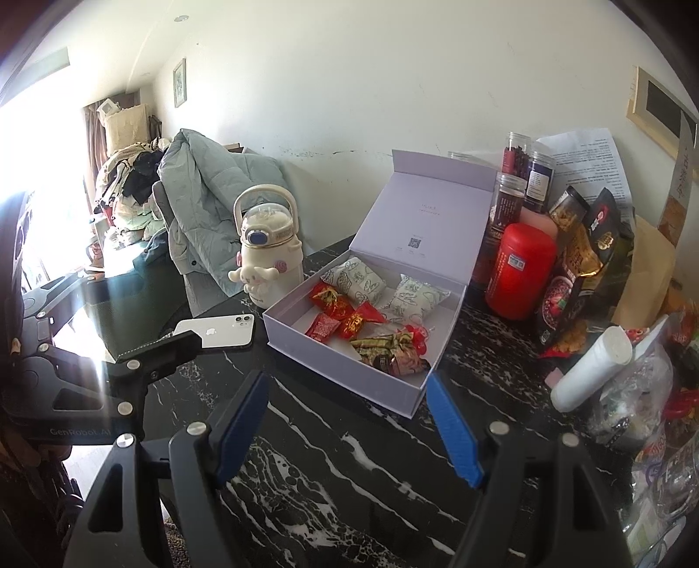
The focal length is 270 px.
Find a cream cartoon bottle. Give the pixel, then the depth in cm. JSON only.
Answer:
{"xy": [267, 258], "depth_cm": 37.0}

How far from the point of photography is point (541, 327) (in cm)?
35.8

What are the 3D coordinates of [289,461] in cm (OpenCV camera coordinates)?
(-6.1, 17.0, 24.6)

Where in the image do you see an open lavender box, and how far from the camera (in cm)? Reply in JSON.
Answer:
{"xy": [345, 372], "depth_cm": 30.8}

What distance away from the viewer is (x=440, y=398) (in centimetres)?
10.0

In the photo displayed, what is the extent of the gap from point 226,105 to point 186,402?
4.741 feet

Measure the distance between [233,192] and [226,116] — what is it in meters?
0.713

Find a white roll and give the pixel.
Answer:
(590, 369)

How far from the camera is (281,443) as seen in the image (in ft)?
0.861

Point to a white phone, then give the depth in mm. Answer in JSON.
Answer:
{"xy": [219, 332], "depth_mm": 389}

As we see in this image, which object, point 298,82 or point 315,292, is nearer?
point 315,292

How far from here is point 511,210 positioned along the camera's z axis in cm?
39.0

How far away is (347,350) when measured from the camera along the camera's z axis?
1.221ft

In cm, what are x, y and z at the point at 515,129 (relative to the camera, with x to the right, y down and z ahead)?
(37.2, -38.1, 41.3)

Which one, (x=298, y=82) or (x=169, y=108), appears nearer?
(x=298, y=82)

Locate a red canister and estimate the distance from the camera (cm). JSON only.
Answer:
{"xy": [520, 271], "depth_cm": 36.2}

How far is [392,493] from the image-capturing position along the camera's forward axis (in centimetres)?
21.8

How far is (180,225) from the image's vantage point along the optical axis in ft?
2.405

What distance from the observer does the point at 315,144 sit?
816 millimetres

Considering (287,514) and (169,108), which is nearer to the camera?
(287,514)

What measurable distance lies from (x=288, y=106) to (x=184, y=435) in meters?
1.086

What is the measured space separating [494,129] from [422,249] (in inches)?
14.27
